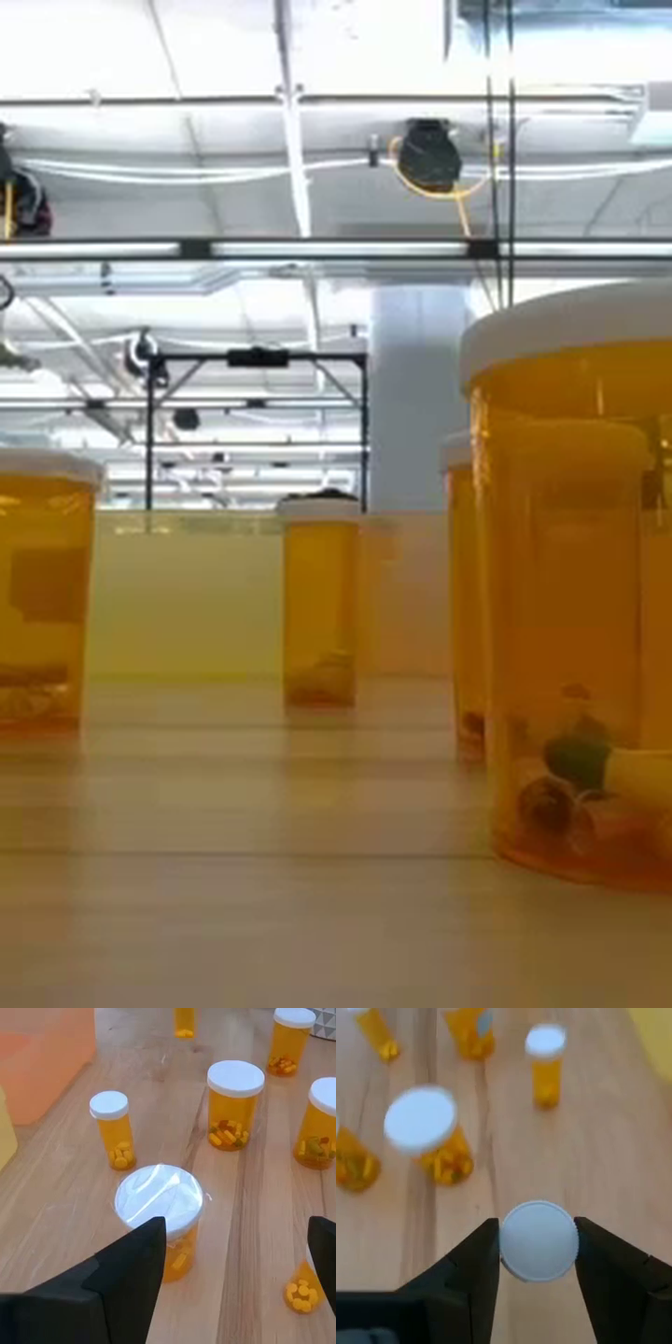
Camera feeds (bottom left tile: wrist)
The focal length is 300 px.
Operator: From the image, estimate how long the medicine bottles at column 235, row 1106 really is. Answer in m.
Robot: About 0.075 m, I think.
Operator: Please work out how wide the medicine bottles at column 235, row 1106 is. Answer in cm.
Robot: 3.8 cm, roughly.
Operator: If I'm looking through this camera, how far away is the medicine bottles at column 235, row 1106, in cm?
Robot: About 23.6 cm from the camera.
